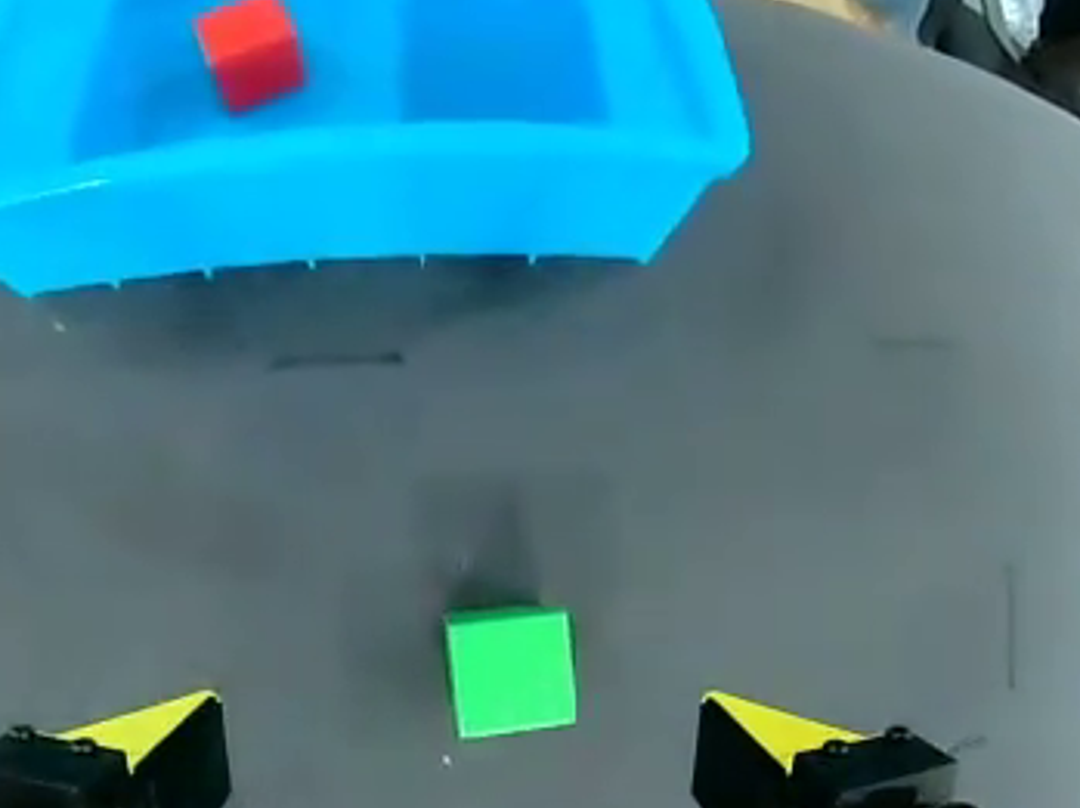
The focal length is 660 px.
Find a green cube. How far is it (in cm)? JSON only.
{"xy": [509, 651], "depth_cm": 15.1}
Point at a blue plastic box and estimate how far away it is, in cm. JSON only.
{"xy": [521, 91], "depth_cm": 20.1}
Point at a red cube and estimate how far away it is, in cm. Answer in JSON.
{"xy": [249, 38], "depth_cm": 16.6}
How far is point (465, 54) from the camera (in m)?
0.202
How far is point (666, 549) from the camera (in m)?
0.186
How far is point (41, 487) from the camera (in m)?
0.172
